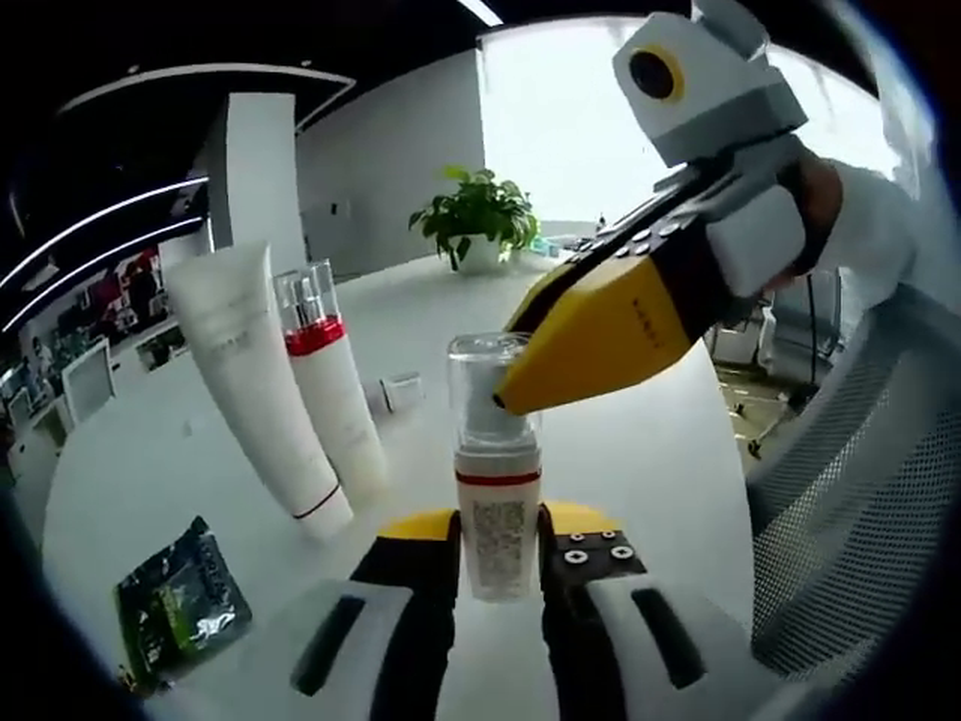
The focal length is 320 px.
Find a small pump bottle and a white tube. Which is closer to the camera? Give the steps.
Small pump bottle: at (497, 466), depth ≈ 8.7 cm
White tube: at (259, 383), depth ≈ 12.6 cm
Depths: 8.7 < 12.6
Closer to the camera: small pump bottle
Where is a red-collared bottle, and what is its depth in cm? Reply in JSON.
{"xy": [334, 383], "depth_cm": 17.2}
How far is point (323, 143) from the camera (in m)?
2.738
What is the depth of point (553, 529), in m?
0.086
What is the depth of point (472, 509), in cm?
9.1
